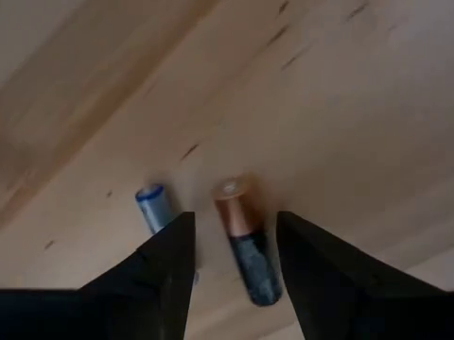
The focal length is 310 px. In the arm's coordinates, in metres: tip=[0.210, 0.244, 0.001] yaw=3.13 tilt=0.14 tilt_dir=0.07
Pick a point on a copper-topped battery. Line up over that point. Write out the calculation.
Copper-topped battery: at (242, 217)
Where the gripper would land: (233, 226)
Offset right in the image ≈ 0.003 m
Offset up in the image ≈ 0.005 m
Image right, in the arm's axes = (cos(yaw), sin(yaw)) = (cos(3.13), sin(3.13)) = (-1.000, 0.012)
Image up, in the arm's axes = (-sin(yaw), cos(yaw)) = (-0.012, -1.000)
Move = offset right × image right + offset up × image up = 0.003 × (-1.000, 0.012) + 0.005 × (-0.012, -1.000) = (-0.003, -0.005) m
New position = tip + move = (0.210, 0.244) + (-0.003, -0.005) = (0.207, 0.239) m
Distance to move = √((-0.003)² + (-0.005)²) = 0.006 m
Lined up before the move (within 0.02 m)? 0.006 < 0.02, so yes
